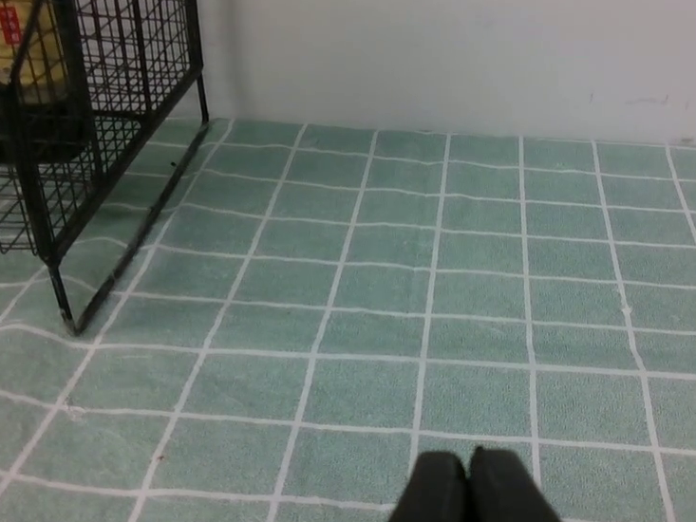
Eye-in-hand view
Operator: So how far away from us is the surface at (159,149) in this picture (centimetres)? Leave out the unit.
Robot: 56.0
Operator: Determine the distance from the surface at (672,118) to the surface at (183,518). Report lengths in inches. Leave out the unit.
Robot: 16.0
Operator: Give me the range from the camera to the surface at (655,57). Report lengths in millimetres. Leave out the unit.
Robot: 528
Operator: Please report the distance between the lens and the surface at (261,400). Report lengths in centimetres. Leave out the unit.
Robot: 35.9
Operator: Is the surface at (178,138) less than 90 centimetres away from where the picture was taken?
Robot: yes
